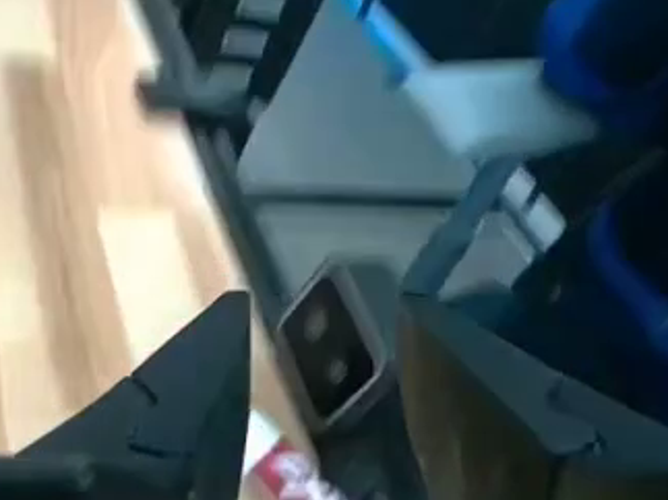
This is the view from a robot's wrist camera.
Question: Looking at this photo, what's the depth of the point at (627, 439)?
Answer: about 6.6 cm

Question: Is the point at (501, 405) at a shallower depth than the point at (189, 269)?
Answer: yes

Question: I'd like to know which is nearer the camera: the point at (602, 480) or the point at (197, 341).
Answer: the point at (602, 480)

Question: Could you check which is nearer to the camera, the point at (54, 358) or the point at (25, 153)?
Answer: the point at (54, 358)

Question: Q: distance between the point at (602, 480) and the point at (501, 405)?
Answer: about 1.6 cm

Question: What's the as-the-crow-flies distance from the point at (189, 269) to the point at (627, 439)?
Answer: about 21.5 cm

Question: How long would a straight line from the point at (25, 153) to the point at (197, 341) be?
Answer: about 21.6 cm

